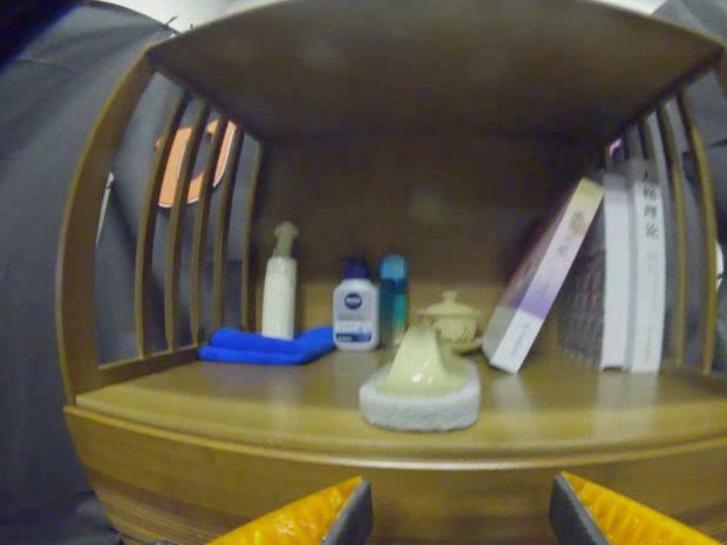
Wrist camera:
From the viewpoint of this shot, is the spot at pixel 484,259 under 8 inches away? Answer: no
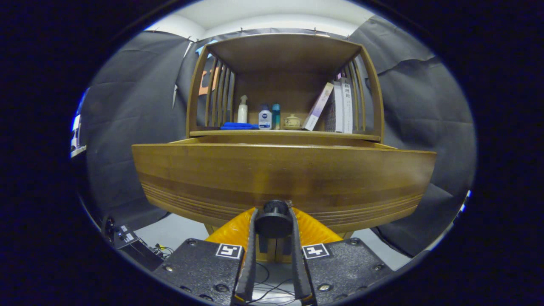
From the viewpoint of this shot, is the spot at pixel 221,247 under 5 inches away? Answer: yes
